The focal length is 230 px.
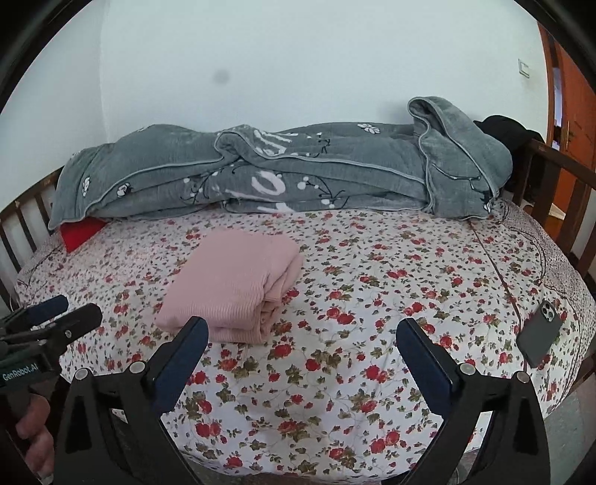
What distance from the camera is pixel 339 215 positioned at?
605 millimetres

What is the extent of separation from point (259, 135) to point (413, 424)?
877 mm

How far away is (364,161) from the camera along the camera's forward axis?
0.57 meters

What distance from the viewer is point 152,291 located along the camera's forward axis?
399 mm

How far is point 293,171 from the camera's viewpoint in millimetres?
612

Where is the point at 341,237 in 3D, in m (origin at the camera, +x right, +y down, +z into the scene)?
(0.089, -0.037, 0.522)

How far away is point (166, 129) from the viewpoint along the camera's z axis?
2.201 feet

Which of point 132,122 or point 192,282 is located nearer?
point 192,282

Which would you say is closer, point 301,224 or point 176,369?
point 176,369

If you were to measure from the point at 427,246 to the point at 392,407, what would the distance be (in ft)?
1.20

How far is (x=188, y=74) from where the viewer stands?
0.69 m

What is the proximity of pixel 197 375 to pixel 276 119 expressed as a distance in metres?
0.90

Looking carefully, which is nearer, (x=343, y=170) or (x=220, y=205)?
(x=343, y=170)

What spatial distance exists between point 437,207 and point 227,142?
65.3cm

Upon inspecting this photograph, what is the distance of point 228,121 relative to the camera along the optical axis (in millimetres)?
822

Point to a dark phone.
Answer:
(538,332)

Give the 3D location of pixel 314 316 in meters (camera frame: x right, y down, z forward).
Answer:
(0.017, 0.092, 0.329)

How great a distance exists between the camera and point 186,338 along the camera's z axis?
0.298 ft
